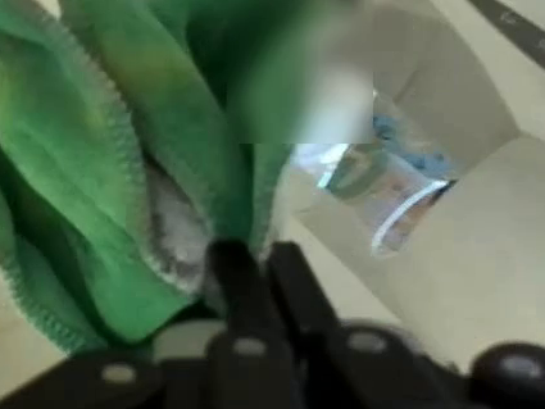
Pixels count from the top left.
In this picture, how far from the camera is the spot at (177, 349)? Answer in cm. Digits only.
15.1
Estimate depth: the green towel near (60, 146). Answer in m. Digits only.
0.161
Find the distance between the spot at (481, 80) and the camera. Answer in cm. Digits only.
57.0
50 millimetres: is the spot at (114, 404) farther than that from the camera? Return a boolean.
true
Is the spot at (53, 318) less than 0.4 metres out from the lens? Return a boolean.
true
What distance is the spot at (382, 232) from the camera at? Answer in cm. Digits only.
55.1
